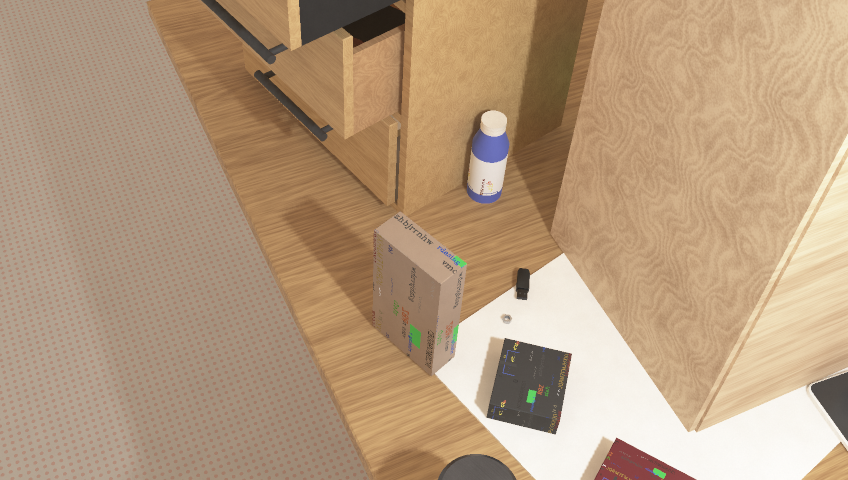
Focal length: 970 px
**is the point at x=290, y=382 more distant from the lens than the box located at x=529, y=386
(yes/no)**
Yes.

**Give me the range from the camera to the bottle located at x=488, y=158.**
1.149 m.

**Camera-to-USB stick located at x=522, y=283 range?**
1.119 m.

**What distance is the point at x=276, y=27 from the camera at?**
0.899 m.

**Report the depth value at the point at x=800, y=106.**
0.718 m.

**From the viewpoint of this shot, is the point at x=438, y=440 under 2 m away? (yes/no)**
Yes.

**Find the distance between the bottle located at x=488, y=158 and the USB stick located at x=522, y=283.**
0.154 m.

